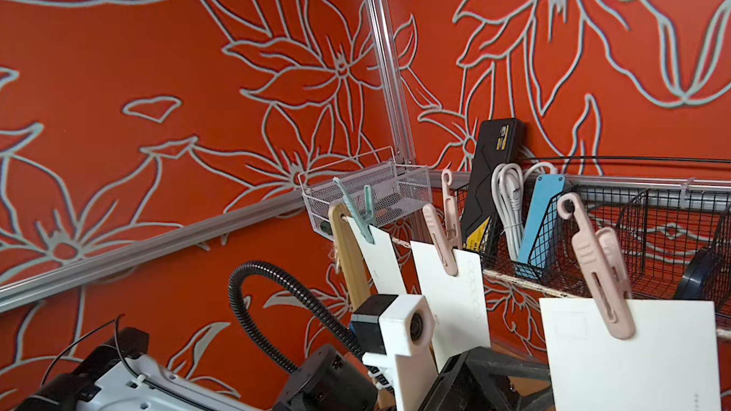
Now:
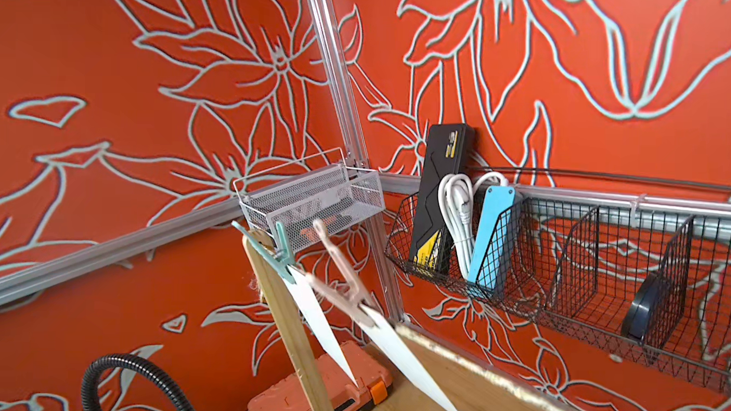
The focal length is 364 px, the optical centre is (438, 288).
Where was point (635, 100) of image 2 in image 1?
[685, 89]
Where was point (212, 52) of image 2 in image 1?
[285, 58]
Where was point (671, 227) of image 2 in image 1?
[720, 207]
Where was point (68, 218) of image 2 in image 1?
[161, 203]
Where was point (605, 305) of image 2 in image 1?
[651, 287]
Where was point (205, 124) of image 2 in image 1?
[276, 122]
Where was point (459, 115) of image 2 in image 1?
[509, 111]
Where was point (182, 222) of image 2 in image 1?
[252, 210]
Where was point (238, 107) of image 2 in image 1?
[304, 108]
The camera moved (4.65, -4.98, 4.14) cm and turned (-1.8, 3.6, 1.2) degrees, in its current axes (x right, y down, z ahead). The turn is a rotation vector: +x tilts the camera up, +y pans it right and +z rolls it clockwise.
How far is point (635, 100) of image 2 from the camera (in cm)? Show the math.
Match in image 1: (685, 89)
Lens distortion: small, but non-square pixels can throw off triangulation
Depth ≈ 43.1 cm
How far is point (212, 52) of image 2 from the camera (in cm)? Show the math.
Match in image 1: (285, 58)
Lens distortion: small, but non-square pixels can throw off triangulation
Depth ≈ 65.8 cm
